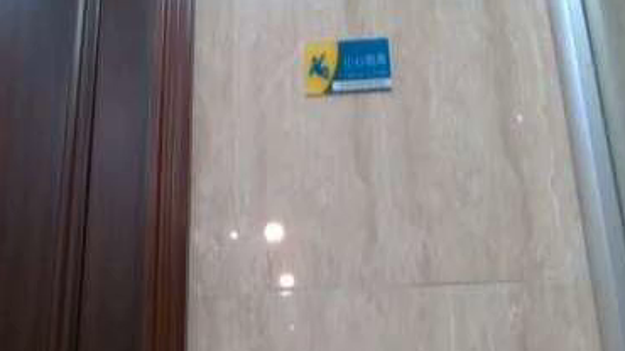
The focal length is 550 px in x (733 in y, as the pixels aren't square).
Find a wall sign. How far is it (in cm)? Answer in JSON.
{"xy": [347, 64], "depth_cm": 76.2}
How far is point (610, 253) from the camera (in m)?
0.640
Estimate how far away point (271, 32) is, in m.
0.781
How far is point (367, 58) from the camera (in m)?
0.763
